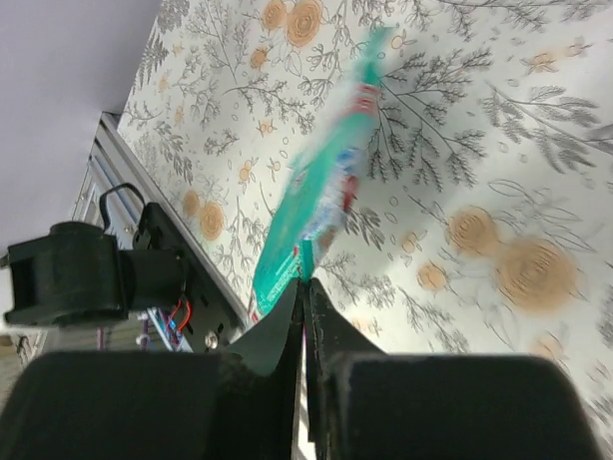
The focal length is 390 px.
In this picture, how far from the camera is pixel (105, 183)?

roughly 55.2 cm

In this picture, how far from the camera is pixel (162, 163)?

roughly 46.0 cm

In this picture, how far from the camera is pixel (473, 366)?

roughly 3.3 cm

In this picture, how far from the camera is pixel (472, 132)?

roughly 23.7 cm

In this picture, how far from the camera is pixel (507, 313)?

roughly 22.0 cm

In this picture, how far from the camera is pixel (309, 454)?

roughly 7.1 cm

